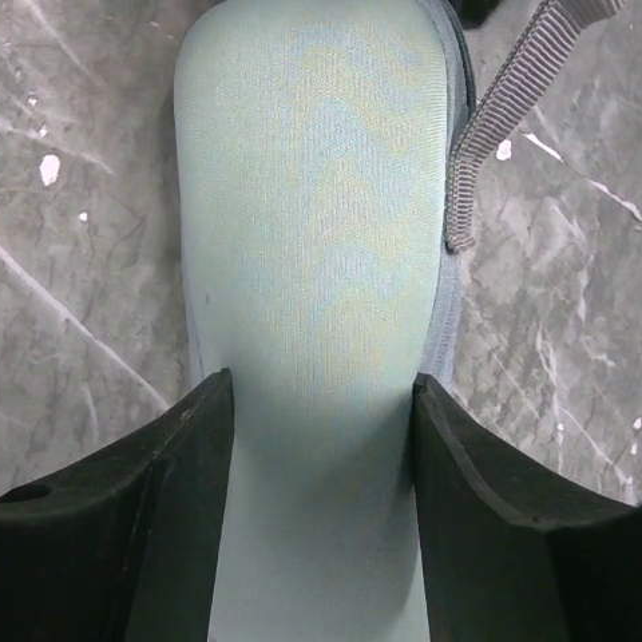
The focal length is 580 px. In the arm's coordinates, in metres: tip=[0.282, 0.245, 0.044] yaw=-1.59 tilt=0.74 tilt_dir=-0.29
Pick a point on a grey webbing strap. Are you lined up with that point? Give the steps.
Grey webbing strap: at (557, 34)
Spot straight below the gripper: (322, 390)
Error right in the picture ≈ 0.056 m
Error up in the picture ≈ 0.088 m
Picture right, in the arm's axes = (cos(yaw), sin(yaw)) = (cos(-1.59), sin(-1.59)) = (-0.019, -1.000)
Picture up, in the arm's axes = (-sin(yaw), cos(yaw)) = (1.000, -0.019)
Move = error right × picture right + error up × picture up = 0.056 × (-0.019, -1.000) + 0.088 × (1.000, -0.019) = (0.087, -0.058) m
Goal = tip + move = (0.282, 0.245) + (0.087, -0.058) = (0.369, 0.187) m
Distance to move = √(0.087² + (-0.058)²) = 0.105 m
Lined up (within 0.02 m)? 0.105 ≥ 0.02, so no
